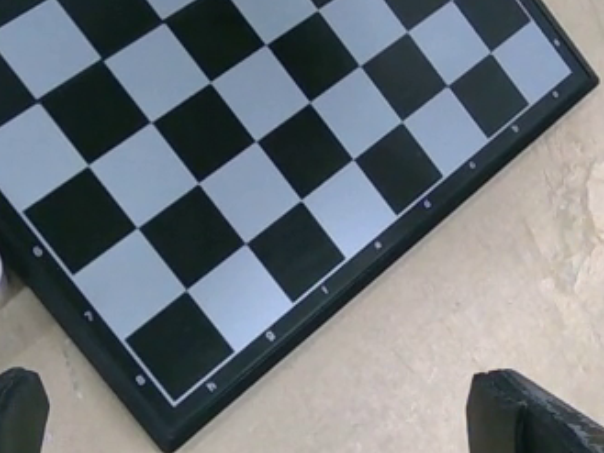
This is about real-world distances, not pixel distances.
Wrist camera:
Straight-line distance, the spot at (230,292) to the spot at (166,382): 0.044 m.
Comparing how far the spot at (417,153) and the spot at (166,382) are from the camera, the farther is the spot at (417,153).
The direct distance between the spot at (417,153) and the spot at (329,187) works out to 0.047 m.
In camera coordinates, the spot at (230,292) has a depth of 0.323 m.
The distance between the lens and the spot at (279,88) is 0.347 m.
The estimated depth of the spot at (570,375) from the camera is 0.384 m.
Looking through the camera, the spot at (325,442) is about 0.340 m away.
